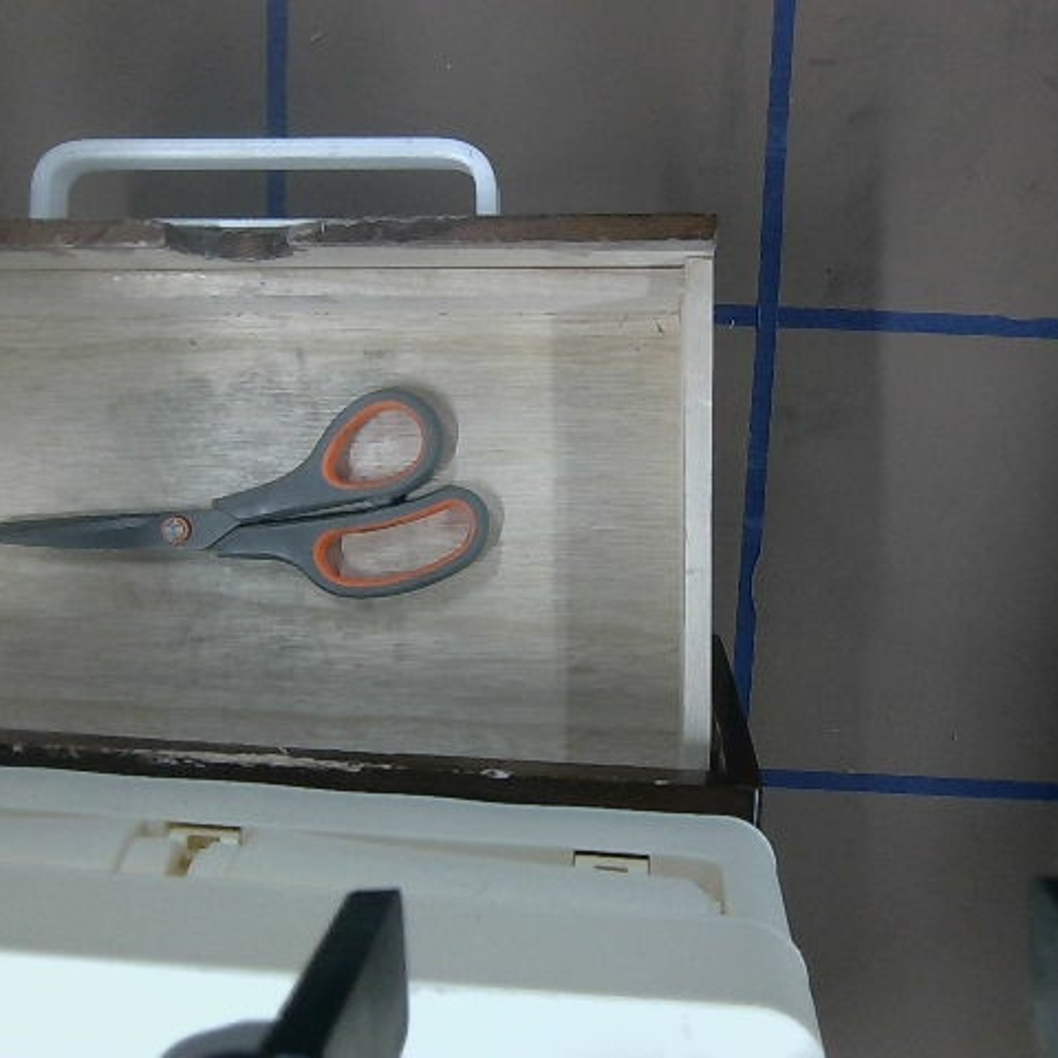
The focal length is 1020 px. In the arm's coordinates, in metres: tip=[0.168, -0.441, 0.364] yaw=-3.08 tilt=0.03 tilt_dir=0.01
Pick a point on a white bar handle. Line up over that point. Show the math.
White bar handle: pixel (71, 159)
Where the gripper would land: (687, 641)
Error right in the image ≈ -0.265 m
Error up in the image ≈ 0.198 m
Image right, in the arm's axes = (cos(yaw), sin(yaw)) = (cos(-3.08), sin(-3.08)) = (-0.998, -0.062)
Image up, in the arm's axes = (-sin(yaw), cos(yaw)) = (0.062, -0.998)
Move = error right × image right + error up × image up = -0.265 × (-0.998, -0.062) + 0.198 × (0.062, -0.998) = (0.277, -0.181) m
New position = tip + move = (0.168, -0.441) + (0.277, -0.181) = (0.445, -0.622) m
Length of the move = √(0.277² + (-0.181)²) = 0.331 m
Lined up already (within 0.02 m)? 0.331 ≥ 0.02, so no
